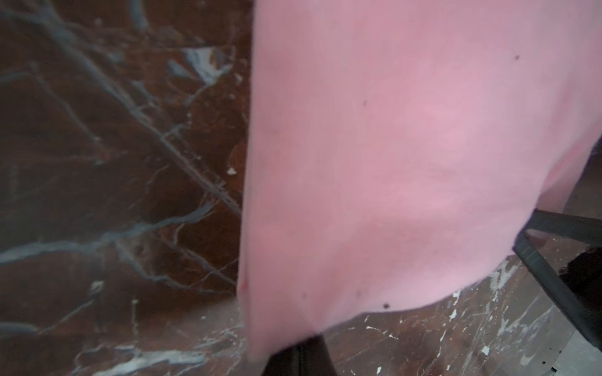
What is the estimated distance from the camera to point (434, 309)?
17.4 cm

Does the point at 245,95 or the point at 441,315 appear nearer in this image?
the point at 245,95

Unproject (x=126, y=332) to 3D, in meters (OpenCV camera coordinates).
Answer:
(-0.067, 0.053, 0.081)

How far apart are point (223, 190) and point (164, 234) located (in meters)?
0.025

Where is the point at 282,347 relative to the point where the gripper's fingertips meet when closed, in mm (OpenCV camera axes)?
(-5, -5, -29)

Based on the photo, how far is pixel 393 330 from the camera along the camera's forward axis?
0.158m

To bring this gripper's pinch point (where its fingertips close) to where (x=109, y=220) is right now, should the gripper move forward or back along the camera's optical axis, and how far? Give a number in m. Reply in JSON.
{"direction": "back", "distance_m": 0.026}

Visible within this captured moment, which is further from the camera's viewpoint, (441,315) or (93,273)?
(441,315)

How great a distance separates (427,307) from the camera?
0.552 ft

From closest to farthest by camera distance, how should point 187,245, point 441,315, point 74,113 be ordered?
point 74,113
point 187,245
point 441,315

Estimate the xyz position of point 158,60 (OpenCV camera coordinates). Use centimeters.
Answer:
(-4.1, -3.4, 6.1)

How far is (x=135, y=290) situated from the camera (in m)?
0.078

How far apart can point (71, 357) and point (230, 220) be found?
7.2cm

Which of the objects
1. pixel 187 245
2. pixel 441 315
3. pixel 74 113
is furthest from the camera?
pixel 441 315

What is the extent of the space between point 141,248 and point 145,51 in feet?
0.195

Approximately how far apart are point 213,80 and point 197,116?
0.012m

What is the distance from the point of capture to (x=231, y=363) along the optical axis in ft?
0.349

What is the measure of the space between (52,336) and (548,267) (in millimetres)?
237

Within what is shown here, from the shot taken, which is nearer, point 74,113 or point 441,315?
point 74,113

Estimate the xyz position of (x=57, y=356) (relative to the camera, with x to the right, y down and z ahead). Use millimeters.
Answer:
(-86, 56, 75)

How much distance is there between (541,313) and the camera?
0.307m

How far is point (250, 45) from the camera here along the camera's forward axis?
6.9 cm

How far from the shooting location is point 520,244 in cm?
12.6

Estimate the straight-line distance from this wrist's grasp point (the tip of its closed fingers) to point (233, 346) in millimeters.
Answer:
40

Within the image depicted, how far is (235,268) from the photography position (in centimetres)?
9.1

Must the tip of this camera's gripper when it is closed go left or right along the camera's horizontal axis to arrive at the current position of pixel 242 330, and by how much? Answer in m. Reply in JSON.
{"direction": "left", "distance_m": 0.027}

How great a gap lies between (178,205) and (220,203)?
14mm
